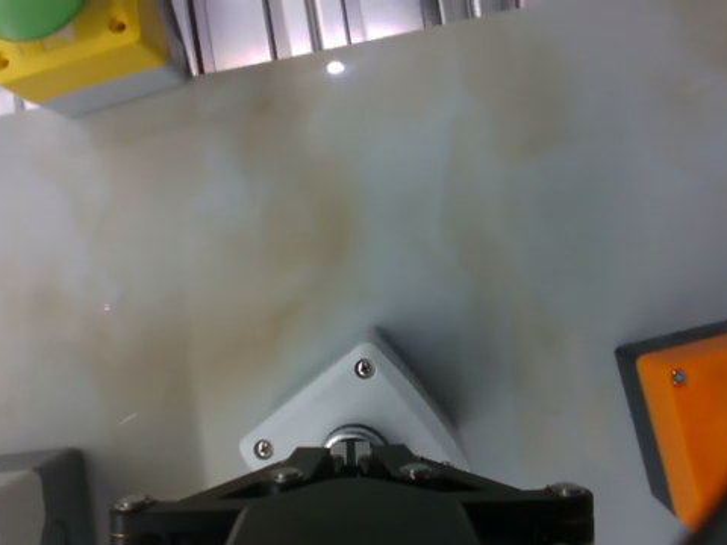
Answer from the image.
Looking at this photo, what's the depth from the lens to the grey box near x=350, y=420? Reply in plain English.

Roughly 27.4 centimetres.

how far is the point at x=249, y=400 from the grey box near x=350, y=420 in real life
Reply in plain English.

Close to 9.2 centimetres.

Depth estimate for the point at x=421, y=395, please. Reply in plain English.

About 27.8 centimetres.

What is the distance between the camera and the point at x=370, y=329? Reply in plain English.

The depth is 34.6 centimetres.

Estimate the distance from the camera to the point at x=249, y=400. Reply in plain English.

The depth is 34.9 centimetres.

